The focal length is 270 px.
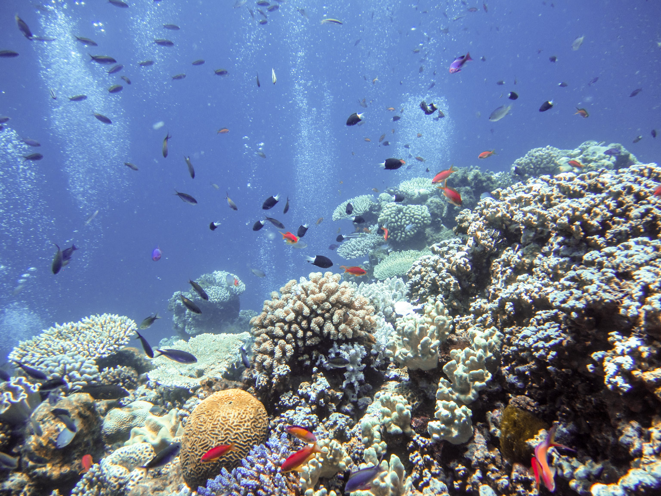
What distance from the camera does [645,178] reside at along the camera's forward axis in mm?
3023

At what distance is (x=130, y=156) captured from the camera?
255 ft

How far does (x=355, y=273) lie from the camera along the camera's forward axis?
5.38 meters

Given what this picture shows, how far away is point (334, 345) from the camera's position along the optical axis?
346 centimetres

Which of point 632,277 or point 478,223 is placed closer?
point 632,277

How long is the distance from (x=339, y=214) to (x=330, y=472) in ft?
36.3

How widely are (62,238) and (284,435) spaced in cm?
10158

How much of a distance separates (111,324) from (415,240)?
9.39m

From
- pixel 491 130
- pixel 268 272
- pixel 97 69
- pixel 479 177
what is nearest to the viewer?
pixel 479 177

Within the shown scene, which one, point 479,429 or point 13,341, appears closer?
point 479,429

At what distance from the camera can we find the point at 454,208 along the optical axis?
9.88 metres

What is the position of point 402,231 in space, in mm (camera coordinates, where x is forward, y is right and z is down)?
(9859, 2639, -594)

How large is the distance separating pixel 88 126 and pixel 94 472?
233 ft

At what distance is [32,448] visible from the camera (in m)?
3.71

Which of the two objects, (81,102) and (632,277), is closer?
(632,277)

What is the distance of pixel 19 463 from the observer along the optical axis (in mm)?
3725

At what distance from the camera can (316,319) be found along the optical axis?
3.50 meters

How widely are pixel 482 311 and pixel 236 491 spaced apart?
3.41 meters

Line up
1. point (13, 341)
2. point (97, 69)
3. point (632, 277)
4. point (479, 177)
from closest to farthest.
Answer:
point (632, 277) < point (479, 177) < point (13, 341) < point (97, 69)

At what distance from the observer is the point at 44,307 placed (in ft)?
183

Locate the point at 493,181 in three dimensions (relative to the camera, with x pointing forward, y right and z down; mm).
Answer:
(10547, 6434, -2619)

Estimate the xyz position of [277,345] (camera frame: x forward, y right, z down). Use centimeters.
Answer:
(360, -71, 130)

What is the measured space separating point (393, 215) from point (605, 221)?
730 centimetres
